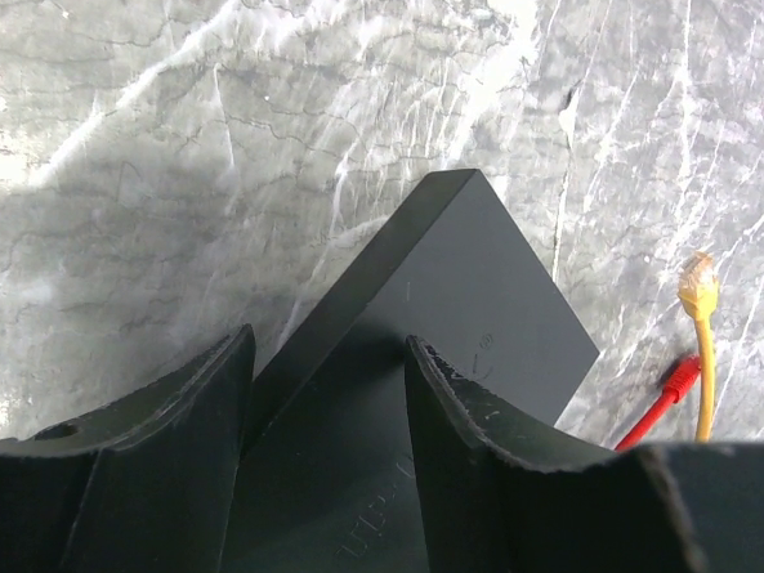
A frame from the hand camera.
By how much, and which way, is the black box @ (455, 308) off to the side of the gripper?
A. right 3.9 cm
B. left 3.9 cm
-> A
From the tips of the fingers, how far forward along the approach axis is the black box @ (455, 308)?
A. 1.6 cm
B. 2.8 cm
-> A
